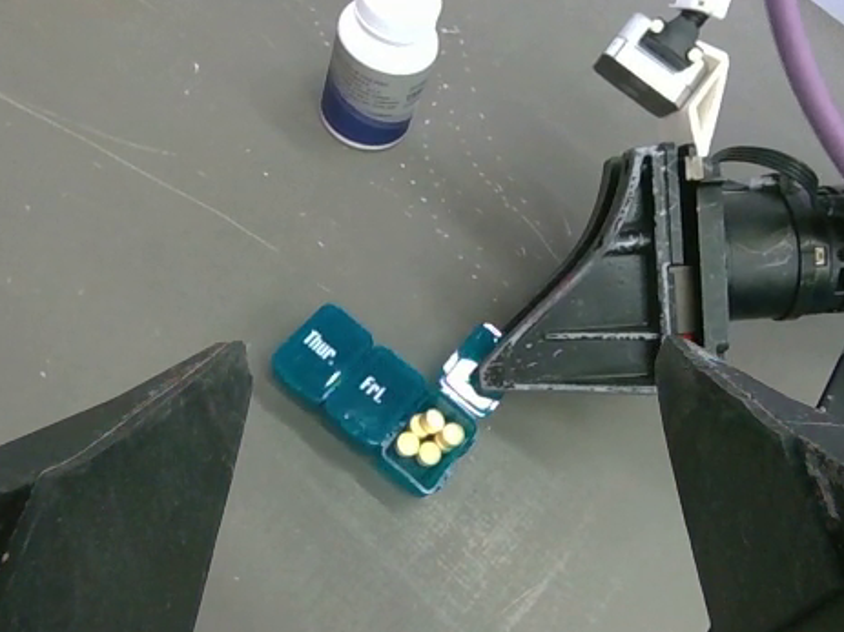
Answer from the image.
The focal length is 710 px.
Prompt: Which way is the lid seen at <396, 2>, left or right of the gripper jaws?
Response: left

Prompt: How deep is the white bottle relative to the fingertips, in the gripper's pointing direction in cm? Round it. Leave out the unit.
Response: 21

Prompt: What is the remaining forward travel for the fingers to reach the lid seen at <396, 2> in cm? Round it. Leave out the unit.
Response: 22

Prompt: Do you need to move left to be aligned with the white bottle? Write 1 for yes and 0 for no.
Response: 1

